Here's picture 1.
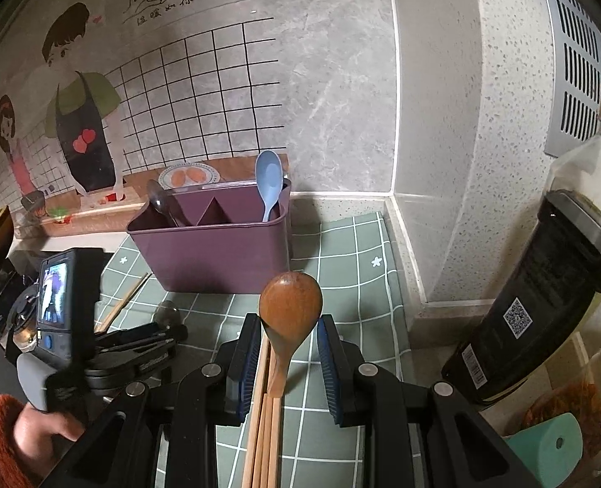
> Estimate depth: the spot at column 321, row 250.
0.345 metres
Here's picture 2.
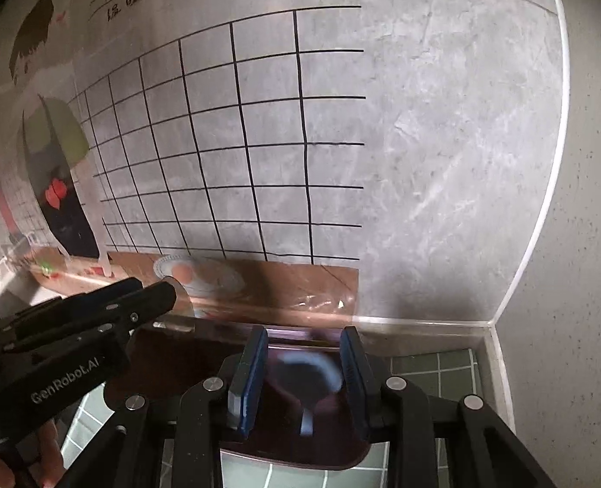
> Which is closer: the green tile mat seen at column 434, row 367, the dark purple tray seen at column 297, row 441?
The dark purple tray
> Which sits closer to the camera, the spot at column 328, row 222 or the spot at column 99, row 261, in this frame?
The spot at column 328, row 222
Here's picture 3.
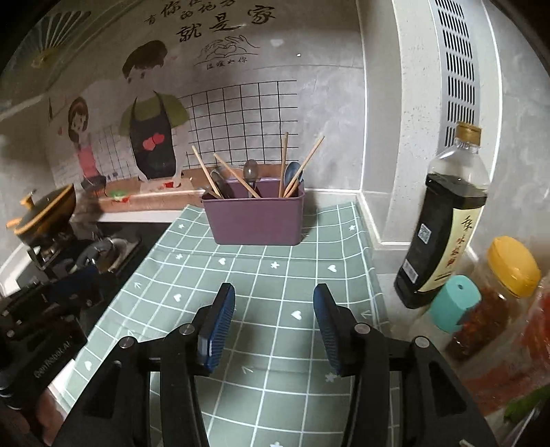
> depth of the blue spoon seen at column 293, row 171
0.390 metres
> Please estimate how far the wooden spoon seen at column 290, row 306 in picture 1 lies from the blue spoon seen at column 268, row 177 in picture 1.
0.189 metres
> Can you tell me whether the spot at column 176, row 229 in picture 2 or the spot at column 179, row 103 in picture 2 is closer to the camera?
The spot at column 179, row 103 in picture 2
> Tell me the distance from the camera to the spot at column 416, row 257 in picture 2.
0.195 metres
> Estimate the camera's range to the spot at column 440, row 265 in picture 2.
0.192 metres
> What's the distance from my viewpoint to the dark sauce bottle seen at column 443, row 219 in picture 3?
0.180 metres
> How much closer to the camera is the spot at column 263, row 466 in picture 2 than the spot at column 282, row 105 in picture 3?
0.214 metres
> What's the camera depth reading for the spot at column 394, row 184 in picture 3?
0.258 metres
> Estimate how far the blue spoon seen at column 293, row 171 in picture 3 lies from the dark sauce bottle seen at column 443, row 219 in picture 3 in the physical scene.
0.280 metres
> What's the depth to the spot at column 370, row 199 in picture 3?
0.389 metres
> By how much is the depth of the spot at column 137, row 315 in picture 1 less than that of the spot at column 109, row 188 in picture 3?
0.317 metres
